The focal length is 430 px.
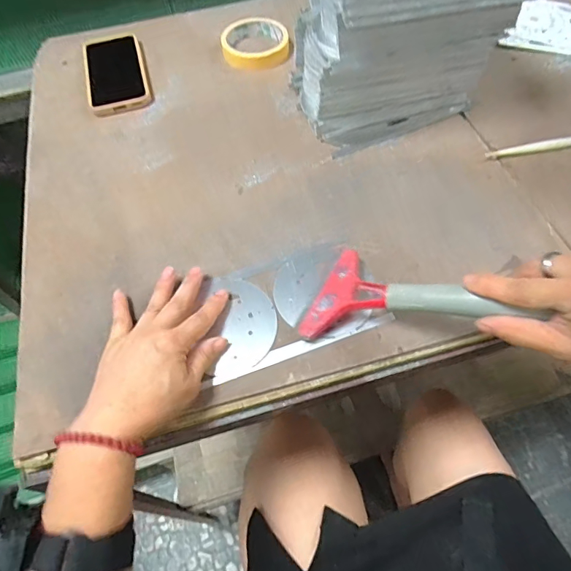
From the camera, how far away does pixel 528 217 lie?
1.481 ft

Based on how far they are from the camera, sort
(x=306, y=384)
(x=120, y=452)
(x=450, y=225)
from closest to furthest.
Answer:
(x=120, y=452)
(x=306, y=384)
(x=450, y=225)

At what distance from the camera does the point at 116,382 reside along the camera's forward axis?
311 mm

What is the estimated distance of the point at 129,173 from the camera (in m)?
0.50

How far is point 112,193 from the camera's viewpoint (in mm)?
484

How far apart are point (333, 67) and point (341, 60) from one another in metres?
0.01

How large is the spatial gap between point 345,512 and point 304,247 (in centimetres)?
31.7

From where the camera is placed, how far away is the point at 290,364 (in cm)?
37.3

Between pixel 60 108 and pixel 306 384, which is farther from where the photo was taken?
pixel 60 108

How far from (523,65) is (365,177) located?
30.2 centimetres

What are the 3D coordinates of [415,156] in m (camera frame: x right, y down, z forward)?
(0.152, -0.150, 0.498)

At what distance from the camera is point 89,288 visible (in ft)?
1.38

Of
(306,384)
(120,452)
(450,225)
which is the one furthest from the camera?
(450,225)

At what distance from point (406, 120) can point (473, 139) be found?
8.3 centimetres

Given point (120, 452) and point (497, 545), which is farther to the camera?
point (497, 545)

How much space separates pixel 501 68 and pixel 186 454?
2.690 ft

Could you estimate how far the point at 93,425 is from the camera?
29.4 cm

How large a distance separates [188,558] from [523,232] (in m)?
0.98

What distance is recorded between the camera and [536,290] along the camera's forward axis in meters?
0.28

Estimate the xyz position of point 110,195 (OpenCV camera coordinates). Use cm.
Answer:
(-19.8, -10.2, 48.3)

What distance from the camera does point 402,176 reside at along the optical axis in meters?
0.48

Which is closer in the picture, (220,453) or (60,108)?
(60,108)

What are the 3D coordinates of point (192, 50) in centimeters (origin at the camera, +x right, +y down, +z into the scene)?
(-13.3, -33.5, 60.9)
